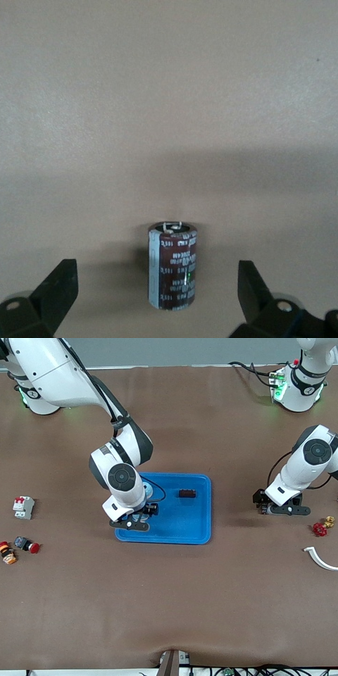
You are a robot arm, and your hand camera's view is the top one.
TCP correction for the dark brown electrolytic capacitor at <173, 266> (inches; count right and up as positive): 0.4, 0.3
